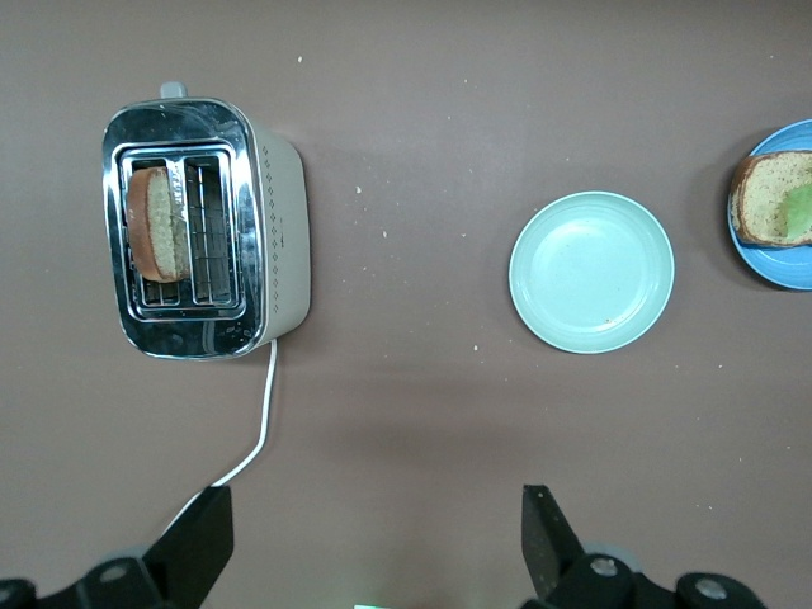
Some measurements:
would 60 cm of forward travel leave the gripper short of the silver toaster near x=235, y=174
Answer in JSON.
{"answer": false}
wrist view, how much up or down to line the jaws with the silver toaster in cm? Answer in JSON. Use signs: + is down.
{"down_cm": -16.1}
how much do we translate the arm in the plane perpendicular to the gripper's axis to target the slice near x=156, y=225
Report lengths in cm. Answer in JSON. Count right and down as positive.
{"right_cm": -21.3, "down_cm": -11.3}
